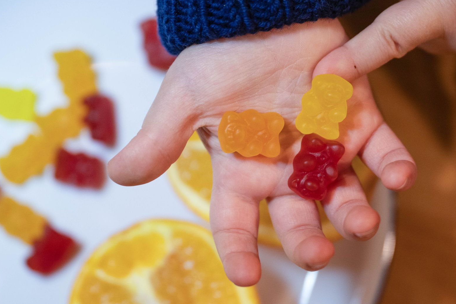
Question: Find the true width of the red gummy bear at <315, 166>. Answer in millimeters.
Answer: Approximately 14 millimeters

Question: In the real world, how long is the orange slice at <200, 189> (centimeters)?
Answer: Approximately 7.4 centimeters

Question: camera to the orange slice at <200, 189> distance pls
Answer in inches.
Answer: Approximately 8.6 inches

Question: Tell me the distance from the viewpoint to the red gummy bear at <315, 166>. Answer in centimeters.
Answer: Approximately 17.5 centimeters

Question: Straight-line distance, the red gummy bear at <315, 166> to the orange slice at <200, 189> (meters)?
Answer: Approximately 0.059 meters

